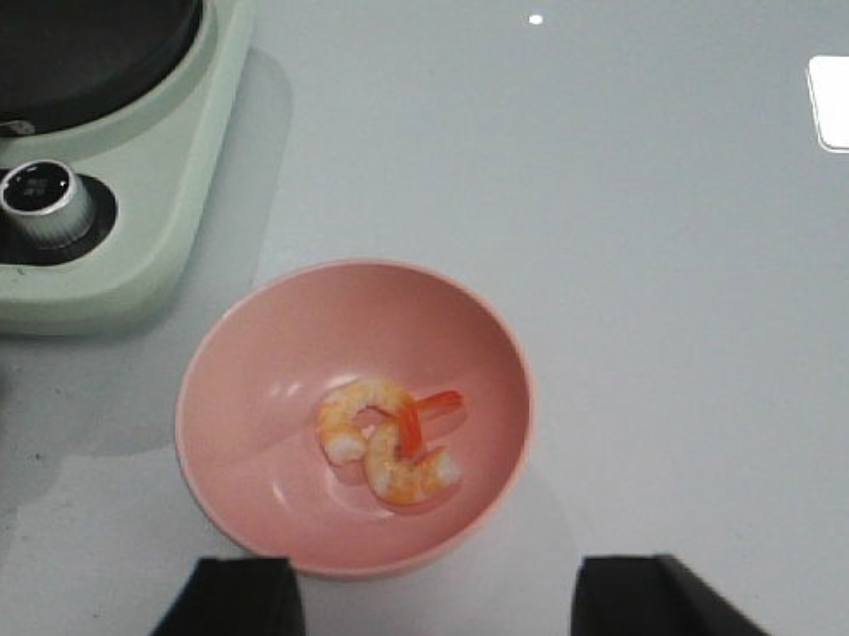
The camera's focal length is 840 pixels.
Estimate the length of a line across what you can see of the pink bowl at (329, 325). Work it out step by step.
True size ≈ 13.4 cm
Opposite edges: (177, 418), (530, 418)
Size in the image = 530 - 177 = 353 px
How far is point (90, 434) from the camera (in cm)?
37.9
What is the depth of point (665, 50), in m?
0.498
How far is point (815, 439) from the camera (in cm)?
37.0
